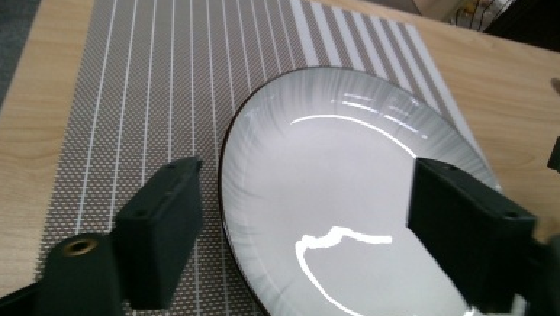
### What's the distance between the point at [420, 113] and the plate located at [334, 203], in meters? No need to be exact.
0.09 meters

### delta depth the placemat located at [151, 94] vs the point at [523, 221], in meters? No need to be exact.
0.12 meters

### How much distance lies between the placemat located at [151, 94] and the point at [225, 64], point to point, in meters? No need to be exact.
0.06 meters

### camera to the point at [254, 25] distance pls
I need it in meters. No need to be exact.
0.25 meters

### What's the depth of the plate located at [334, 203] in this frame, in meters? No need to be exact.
0.19 meters

